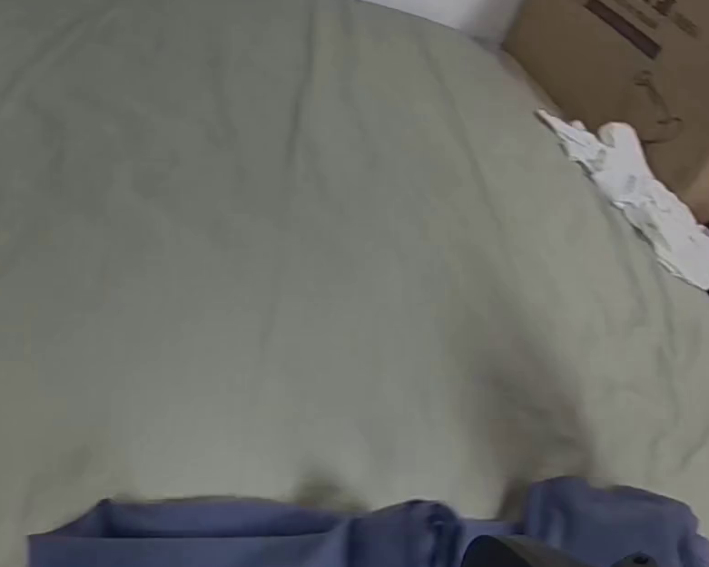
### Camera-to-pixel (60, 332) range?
262 mm.

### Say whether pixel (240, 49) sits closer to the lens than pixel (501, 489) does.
No.

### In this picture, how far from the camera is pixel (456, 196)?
It's roughly 529 mm from the lens.

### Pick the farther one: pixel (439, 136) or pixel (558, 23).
Pixel (558, 23) is the more distant one.

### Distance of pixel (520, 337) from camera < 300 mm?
No.

